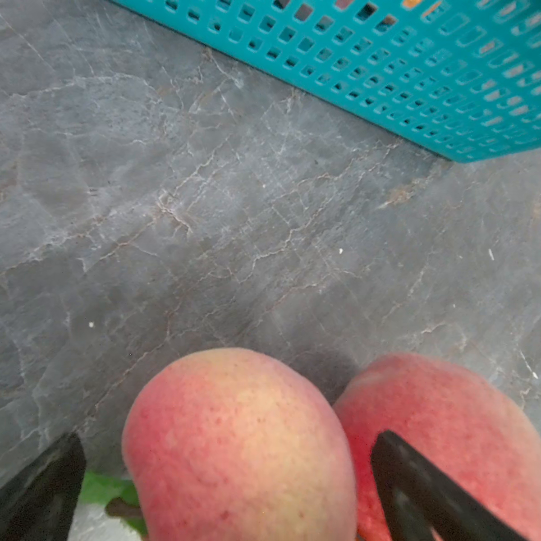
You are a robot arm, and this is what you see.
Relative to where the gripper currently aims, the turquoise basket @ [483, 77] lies 12.2 cm to the right and 10.1 cm up.
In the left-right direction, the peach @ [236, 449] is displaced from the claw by 0.2 cm to the right.
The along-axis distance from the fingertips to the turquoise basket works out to 10.5 cm.
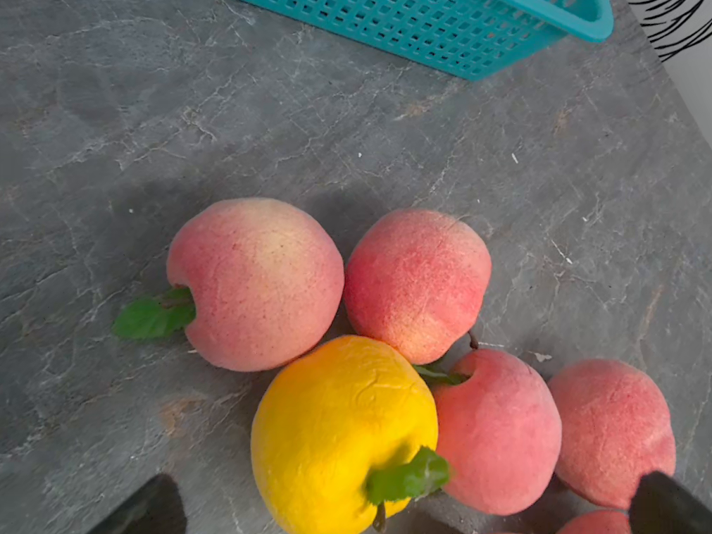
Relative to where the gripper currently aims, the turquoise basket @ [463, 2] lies 3.6 cm to the right and 7.2 cm up.
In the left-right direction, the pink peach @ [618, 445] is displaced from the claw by 11.7 cm to the right.
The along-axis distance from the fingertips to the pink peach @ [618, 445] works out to 11.9 cm.
